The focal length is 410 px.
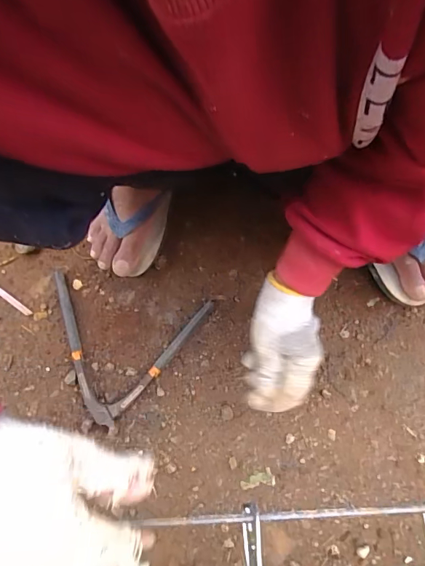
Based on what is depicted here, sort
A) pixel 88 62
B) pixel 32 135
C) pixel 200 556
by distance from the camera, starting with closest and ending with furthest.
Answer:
pixel 88 62, pixel 32 135, pixel 200 556

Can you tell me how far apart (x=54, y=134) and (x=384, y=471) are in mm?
544

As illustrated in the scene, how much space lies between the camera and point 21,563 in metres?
0.276

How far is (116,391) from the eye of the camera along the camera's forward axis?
1.753ft

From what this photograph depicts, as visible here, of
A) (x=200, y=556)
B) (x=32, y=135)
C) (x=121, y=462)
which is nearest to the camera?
(x=32, y=135)

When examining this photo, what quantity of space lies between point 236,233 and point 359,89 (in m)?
0.389

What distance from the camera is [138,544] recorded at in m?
0.280

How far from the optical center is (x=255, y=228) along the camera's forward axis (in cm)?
58.7

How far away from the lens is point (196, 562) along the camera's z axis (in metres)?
0.506

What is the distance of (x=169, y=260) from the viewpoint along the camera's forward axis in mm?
563

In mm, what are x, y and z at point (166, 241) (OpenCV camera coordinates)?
(-63, -56, 566)

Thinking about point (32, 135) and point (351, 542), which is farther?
point (351, 542)

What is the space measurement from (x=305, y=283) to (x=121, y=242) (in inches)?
10.00

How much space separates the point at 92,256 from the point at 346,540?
48.5cm

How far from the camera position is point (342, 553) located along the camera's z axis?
1.683ft

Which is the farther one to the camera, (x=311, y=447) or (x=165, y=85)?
(x=311, y=447)

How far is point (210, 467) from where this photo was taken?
52.9 cm

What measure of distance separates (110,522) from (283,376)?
21.1 cm

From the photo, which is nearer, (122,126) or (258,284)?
(122,126)

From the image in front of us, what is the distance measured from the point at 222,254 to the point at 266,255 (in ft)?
0.203

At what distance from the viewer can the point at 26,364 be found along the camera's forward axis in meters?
0.541

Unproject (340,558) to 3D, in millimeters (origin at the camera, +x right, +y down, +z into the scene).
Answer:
(159, 342, 512)

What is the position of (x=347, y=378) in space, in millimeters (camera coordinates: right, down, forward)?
(181, 128, 552)
